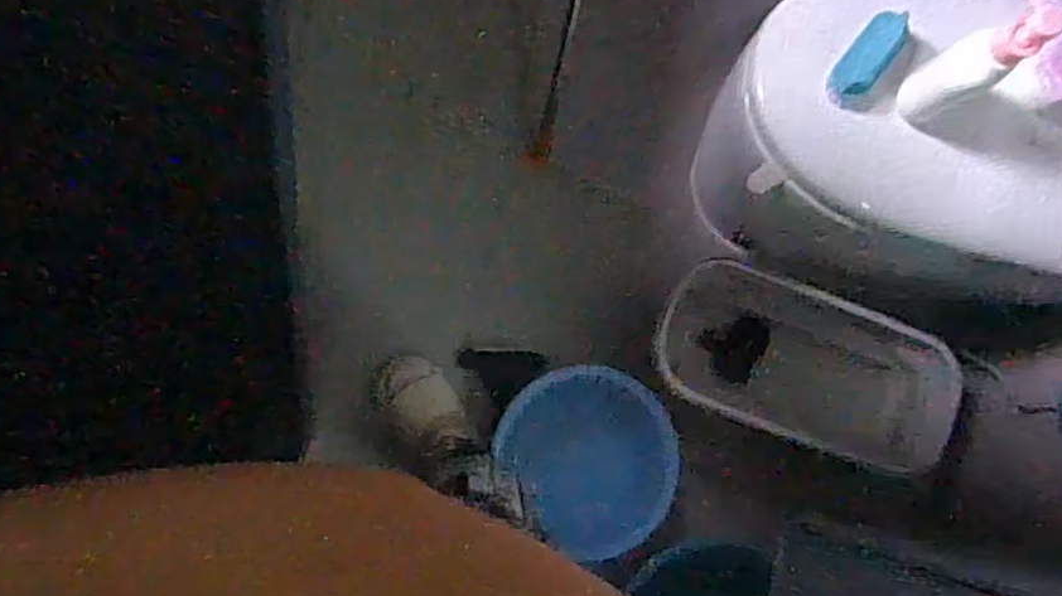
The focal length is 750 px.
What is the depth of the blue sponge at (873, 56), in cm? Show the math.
Opposite edges: (905, 12), (836, 100)
True size ~ 14.7 cm
Size in the image = sqrt((905 - 836)**2 + (100 - 12)**2) = 112 px
Depth = focal length * true size / size in the image = 750 * 14.7 / 112 = 98.4 cm
